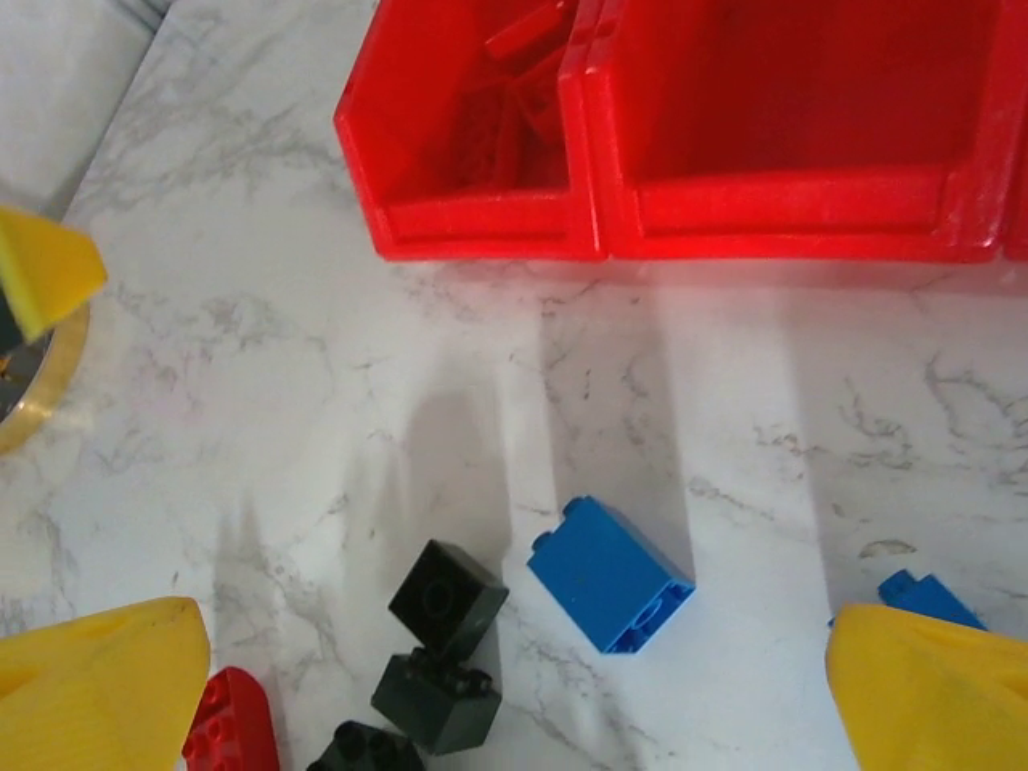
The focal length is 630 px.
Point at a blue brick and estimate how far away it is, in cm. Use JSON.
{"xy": [612, 572], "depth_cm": 19.5}
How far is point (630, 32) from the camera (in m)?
0.213
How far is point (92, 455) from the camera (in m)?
0.422
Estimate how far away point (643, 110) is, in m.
0.228
